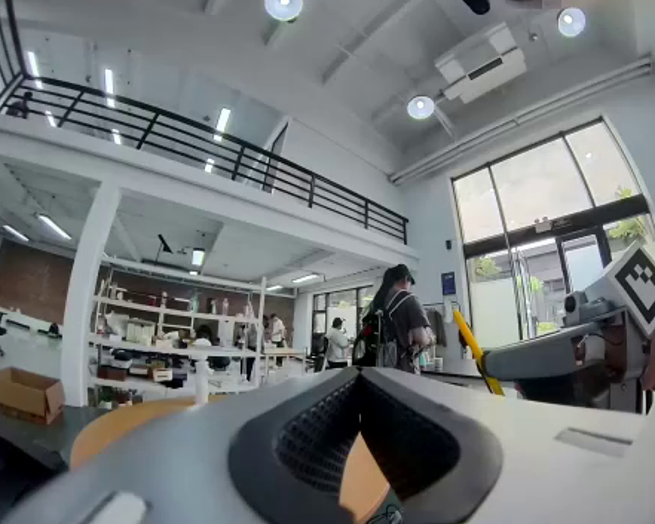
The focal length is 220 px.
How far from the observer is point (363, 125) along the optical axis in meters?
4.829

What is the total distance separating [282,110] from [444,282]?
4624mm

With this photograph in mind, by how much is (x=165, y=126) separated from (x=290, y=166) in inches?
78.64

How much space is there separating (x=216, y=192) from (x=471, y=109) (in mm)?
5261

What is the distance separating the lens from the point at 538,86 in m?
2.519

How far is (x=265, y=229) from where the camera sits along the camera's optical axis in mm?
3005

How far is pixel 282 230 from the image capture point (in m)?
3.085

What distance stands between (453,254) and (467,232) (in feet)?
2.010

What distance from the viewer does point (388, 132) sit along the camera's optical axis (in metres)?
4.987

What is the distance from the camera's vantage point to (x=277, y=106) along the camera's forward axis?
3753 millimetres

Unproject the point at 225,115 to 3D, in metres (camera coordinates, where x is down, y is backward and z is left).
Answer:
(-3.240, -4.354, 2.361)

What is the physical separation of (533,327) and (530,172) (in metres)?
2.956

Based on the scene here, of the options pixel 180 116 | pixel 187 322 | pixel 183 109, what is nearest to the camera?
pixel 180 116

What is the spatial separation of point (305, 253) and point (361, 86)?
3772mm

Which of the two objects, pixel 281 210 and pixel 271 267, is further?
pixel 271 267

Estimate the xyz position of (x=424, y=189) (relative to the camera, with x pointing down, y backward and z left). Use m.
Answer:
(-1.789, -4.971, -2.312)

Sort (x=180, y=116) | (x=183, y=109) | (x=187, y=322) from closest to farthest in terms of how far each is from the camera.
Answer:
(x=180, y=116)
(x=183, y=109)
(x=187, y=322)

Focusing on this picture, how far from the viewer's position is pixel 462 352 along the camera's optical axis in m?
3.384

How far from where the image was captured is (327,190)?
3904 mm

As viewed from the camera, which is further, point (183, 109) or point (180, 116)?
point (183, 109)

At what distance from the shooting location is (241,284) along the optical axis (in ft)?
9.151

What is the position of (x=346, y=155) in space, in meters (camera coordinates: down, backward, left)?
(-2.333, -4.596, -0.380)
